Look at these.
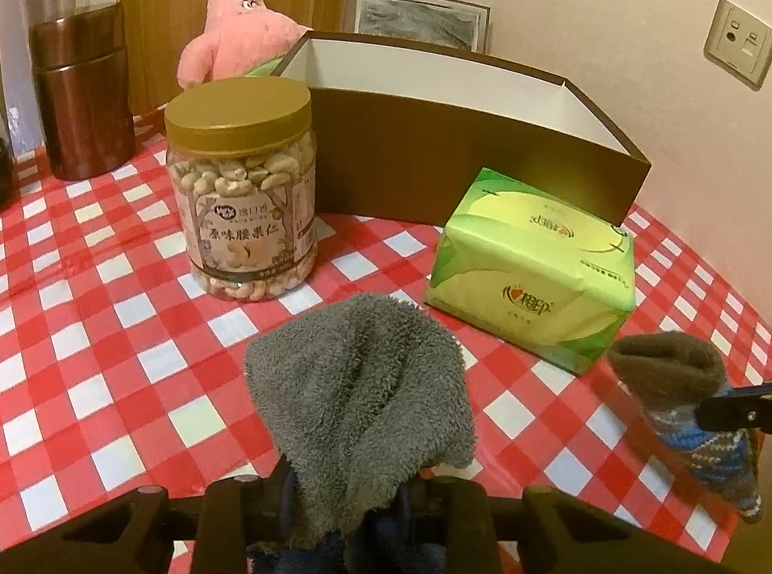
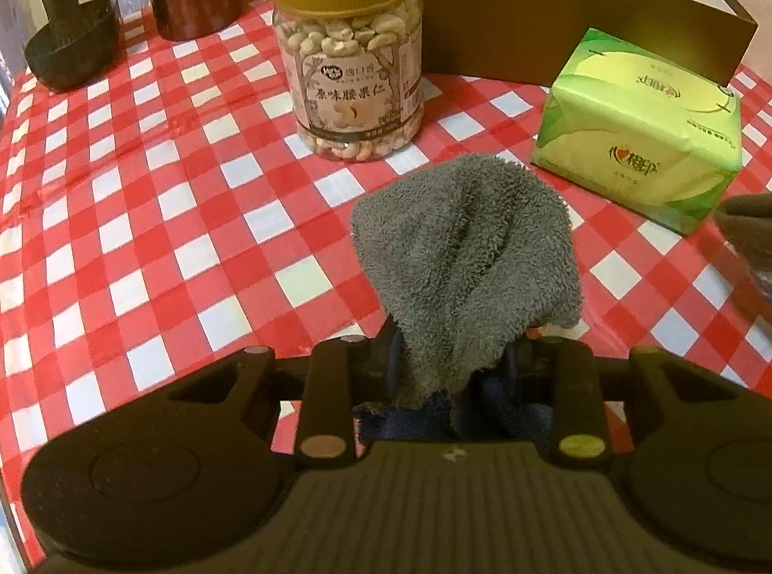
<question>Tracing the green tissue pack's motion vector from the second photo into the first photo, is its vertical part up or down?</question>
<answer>Down.</answer>
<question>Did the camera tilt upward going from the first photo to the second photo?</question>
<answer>No.</answer>
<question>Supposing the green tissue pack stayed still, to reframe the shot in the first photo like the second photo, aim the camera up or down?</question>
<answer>Down.</answer>
